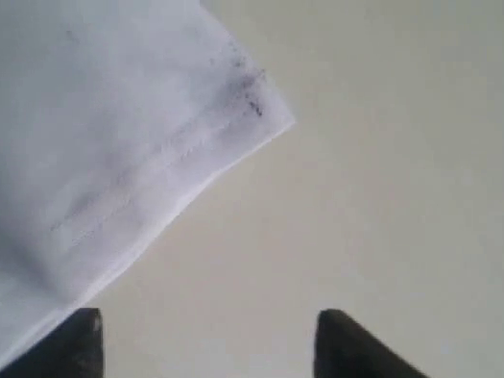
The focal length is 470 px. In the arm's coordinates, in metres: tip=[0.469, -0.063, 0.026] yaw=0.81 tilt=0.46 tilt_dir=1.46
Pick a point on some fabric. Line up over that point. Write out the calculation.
Fabric: pixel (68, 124)
Spot straight below the gripper: (151, 290)
Gap right in the image ≈ -0.028 m
Gap up in the image ≈ 0.057 m
Image right, in the arm's axes = (cos(yaw), sin(yaw)) = (cos(0.81), sin(0.81)) = (0.689, 0.724)
Image up, in the arm's axes = (-sin(yaw), cos(yaw)) = (-0.724, 0.689)
Move = gap right × image right + gap up × image up = -0.028 × (0.689, 0.724) + 0.057 × (-0.724, 0.689) = (-0.061, 0.019) m
Target = tip + move = (0.469, -0.063) + (-0.061, 0.019) = (0.408, -0.044) m
Length of the move = √((-0.061)² + 0.019²) = 0.064 m
Lined up already (within 0.02 m)? 0.064 ≥ 0.02, so no
